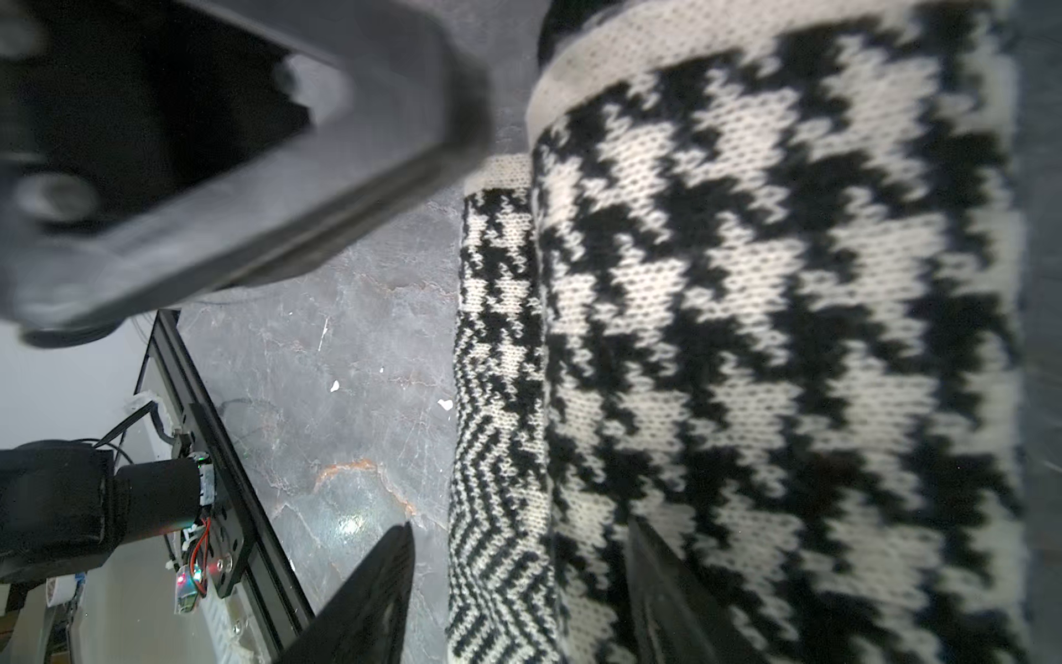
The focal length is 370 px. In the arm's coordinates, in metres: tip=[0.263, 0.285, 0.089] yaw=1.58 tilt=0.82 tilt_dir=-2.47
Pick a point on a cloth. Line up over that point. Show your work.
Cloth: pixel (761, 240)
Spot straight below the gripper: (558, 521)
Offset right in the image ≈ 0.057 m
Offset up in the image ≈ 0.066 m
Image right, in the arm's axes = (cos(yaw), sin(yaw)) = (cos(1.58), sin(1.58)) = (-0.009, 1.000)
Image up, in the arm's axes = (-sin(yaw), cos(yaw)) = (-1.000, -0.009)
Move = offset right × image right + offset up × image up = 0.057 × (-0.009, 1.000) + 0.066 × (-1.000, -0.009) = (-0.067, 0.056) m
Target = tip + move = (0.263, 0.285) + (-0.067, 0.056) = (0.196, 0.341) m
Distance to move = √((-0.067)² + 0.056²) = 0.087 m
Lined up already (within 0.02 m)? 0.087 ≥ 0.02, so no
